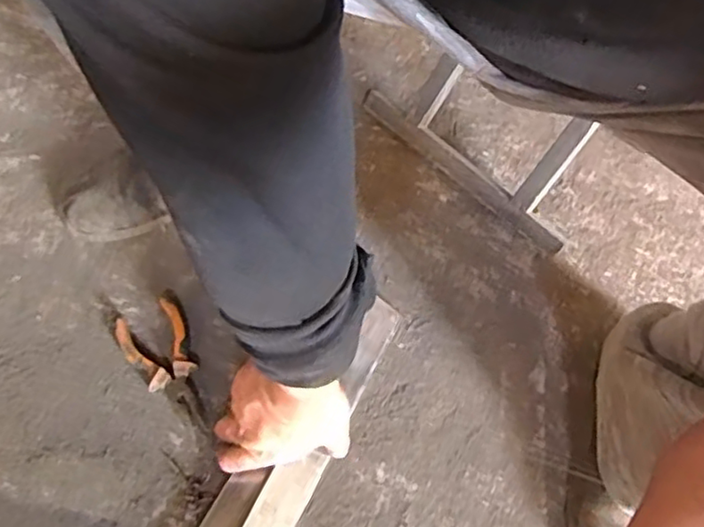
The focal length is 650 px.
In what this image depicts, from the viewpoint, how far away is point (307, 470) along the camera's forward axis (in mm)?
632

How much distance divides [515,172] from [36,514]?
666 mm

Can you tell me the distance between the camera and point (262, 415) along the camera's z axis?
574mm

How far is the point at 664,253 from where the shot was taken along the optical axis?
80.2 cm

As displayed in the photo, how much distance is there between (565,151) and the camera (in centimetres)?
74.2

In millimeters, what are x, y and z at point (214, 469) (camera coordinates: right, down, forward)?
(-136, 204, 644)

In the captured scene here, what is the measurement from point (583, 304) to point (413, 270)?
0.661 feet

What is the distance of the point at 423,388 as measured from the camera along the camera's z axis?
70.4 centimetres

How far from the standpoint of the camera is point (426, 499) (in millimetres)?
650

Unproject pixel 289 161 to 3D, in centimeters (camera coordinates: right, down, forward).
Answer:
(-3.2, -5.1, 32.8)

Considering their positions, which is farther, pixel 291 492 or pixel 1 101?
pixel 1 101

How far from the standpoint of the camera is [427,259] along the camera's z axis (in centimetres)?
78.2

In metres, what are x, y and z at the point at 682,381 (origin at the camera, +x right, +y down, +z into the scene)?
(0.248, 0.089, 0.490)

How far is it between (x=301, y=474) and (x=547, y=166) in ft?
1.432

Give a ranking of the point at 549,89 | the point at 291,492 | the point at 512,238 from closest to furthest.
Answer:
the point at 549,89 → the point at 291,492 → the point at 512,238

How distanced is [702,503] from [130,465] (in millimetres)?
617

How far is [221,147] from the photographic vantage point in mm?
298

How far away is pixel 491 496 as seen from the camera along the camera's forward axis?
2.147 feet

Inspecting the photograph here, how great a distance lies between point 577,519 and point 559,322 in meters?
0.216

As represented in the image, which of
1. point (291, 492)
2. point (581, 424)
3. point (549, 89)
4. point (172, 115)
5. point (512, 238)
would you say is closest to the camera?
point (172, 115)

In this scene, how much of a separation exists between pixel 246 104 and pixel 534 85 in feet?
0.727

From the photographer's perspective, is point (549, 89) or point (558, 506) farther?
point (558, 506)

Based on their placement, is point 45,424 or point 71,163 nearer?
point 45,424
